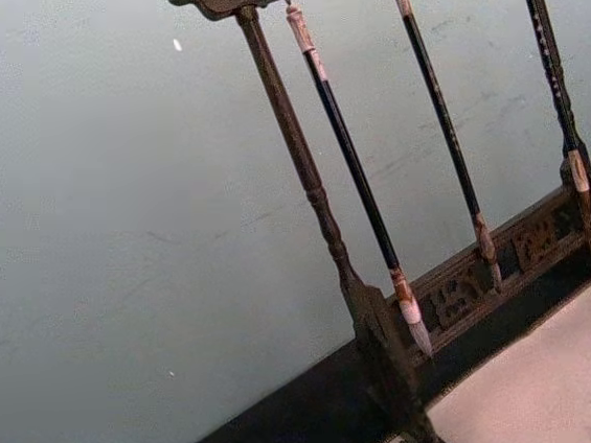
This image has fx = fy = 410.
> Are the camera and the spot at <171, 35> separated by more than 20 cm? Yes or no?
Yes.
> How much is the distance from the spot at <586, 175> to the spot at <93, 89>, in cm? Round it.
41 cm.
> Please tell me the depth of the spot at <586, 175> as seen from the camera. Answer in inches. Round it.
12 in.
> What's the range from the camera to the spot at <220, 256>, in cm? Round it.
39 cm.
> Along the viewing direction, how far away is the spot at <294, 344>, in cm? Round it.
42 cm.
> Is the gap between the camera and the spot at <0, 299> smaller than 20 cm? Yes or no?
No.
